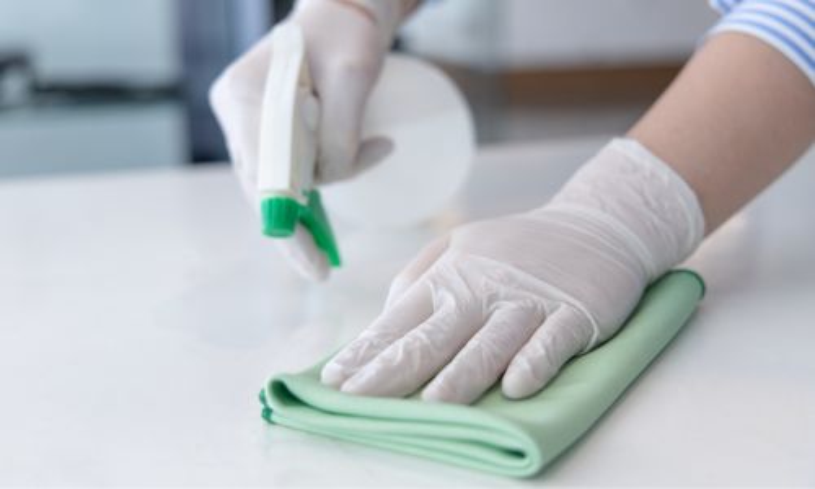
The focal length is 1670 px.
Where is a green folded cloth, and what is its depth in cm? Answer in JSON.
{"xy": [496, 414], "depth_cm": 67.6}
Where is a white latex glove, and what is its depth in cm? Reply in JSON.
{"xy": [527, 286], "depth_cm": 79.9}
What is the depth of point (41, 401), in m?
0.772
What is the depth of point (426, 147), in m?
1.037
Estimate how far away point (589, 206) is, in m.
0.869
